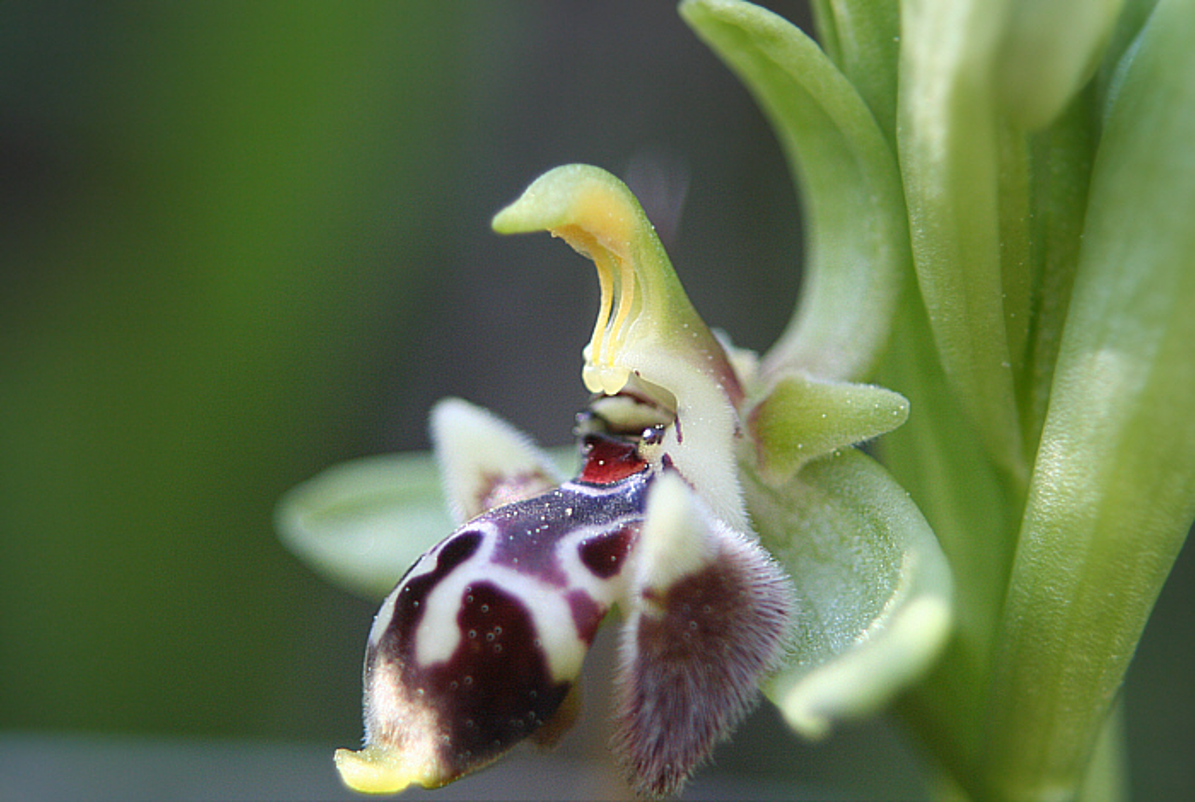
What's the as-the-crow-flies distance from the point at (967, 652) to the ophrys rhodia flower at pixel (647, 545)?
1.1 cm
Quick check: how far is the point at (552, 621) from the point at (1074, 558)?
1.4 cm
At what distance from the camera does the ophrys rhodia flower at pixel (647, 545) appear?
4.9 cm
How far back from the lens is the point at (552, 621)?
4.9 cm
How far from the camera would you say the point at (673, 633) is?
4.9 cm
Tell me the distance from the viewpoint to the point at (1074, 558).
5.0 cm
